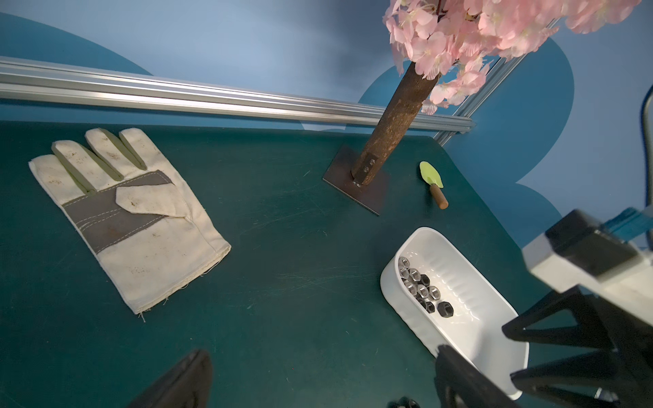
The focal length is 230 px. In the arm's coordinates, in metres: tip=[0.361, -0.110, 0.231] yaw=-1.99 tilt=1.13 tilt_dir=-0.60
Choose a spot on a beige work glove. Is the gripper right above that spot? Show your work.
Beige work glove: pixel (130, 211)
Where the gripper would land: (254, 376)
Error right in the image: about -0.185 m
Error up in the image: about 0.162 m
Image right, in the arm's axes = (cos(yaw), sin(yaw)) = (cos(-1.99), sin(-1.99)) = (-0.407, -0.913)
Image up, in the arm's axes = (-sin(yaw), cos(yaw)) = (0.913, -0.407)
Move = error right * image right + error up * image up = -0.185 * (-0.407, -0.913) + 0.162 * (0.913, -0.407) = (0.223, 0.103) m
New position = tip + move = (0.361, -0.110) + (0.223, 0.103) = (0.584, -0.007) m
Length of the move = sqrt(0.223^2 + 0.103^2) = 0.246 m
Lined up (within 0.02 m)? 0.246 >= 0.02, so no
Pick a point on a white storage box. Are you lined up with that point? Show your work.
White storage box: pixel (469, 282)
Where the gripper would land: (254, 376)
Error right in the image: about 0.363 m
Error up in the image: about 0.140 m
Image right, in the arm's axes = (cos(yaw), sin(yaw)) = (cos(-1.99), sin(-1.99)) = (-0.407, -0.913)
Image up, in the arm's axes = (-sin(yaw), cos(yaw)) = (0.913, -0.407)
Move = error right * image right + error up * image up = 0.363 * (-0.407, -0.913) + 0.140 * (0.913, -0.407) = (-0.020, -0.388) m
New position = tip + move = (0.361, -0.110) + (-0.020, -0.388) = (0.341, -0.498) m
Length of the move = sqrt((-0.020)^2 + (-0.388)^2) = 0.389 m
Lined up (within 0.02 m)? 0.389 >= 0.02, so no
